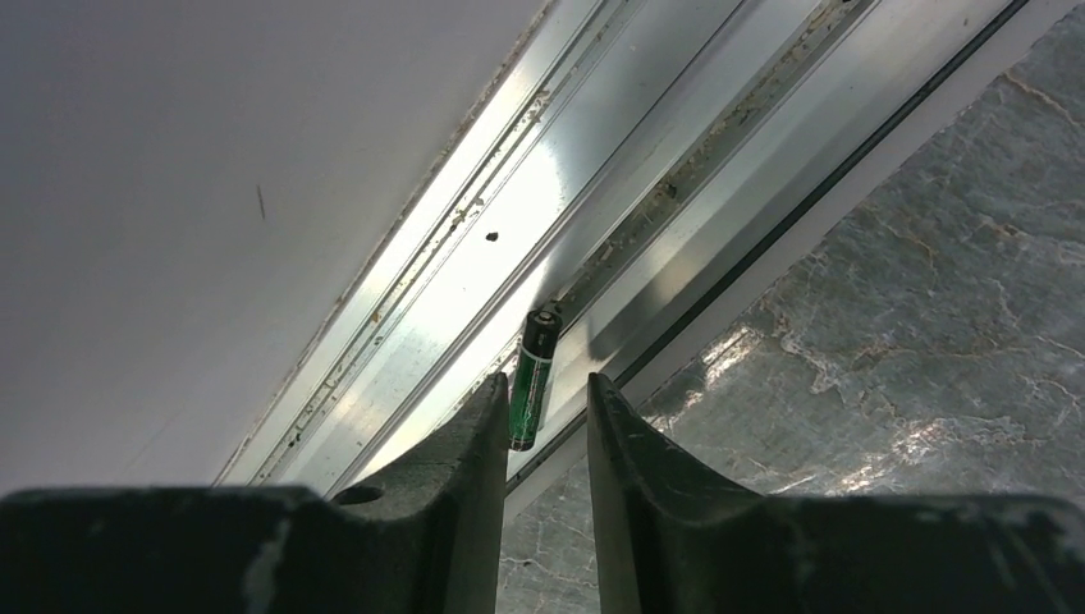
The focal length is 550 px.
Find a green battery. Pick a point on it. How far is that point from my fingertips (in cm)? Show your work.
Where the fingertips would meet: at (543, 378), depth ≈ 14.9 cm
Green battery: at (544, 320), depth ≈ 14.7 cm
Ahead = object depth − fingertip depth = 14.7 − 14.9 = -0.2 cm
Right of the fingertips ≈ 0.0 cm
Down from the fingertips ≈ -1.5 cm
Straight-line distance = √(ahead² + right² + down²) = √((-0.2)² + 0.0² + (-1.5)²) = 1.5 cm
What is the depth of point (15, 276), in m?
0.200
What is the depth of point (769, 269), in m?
0.126
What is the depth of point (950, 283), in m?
0.118
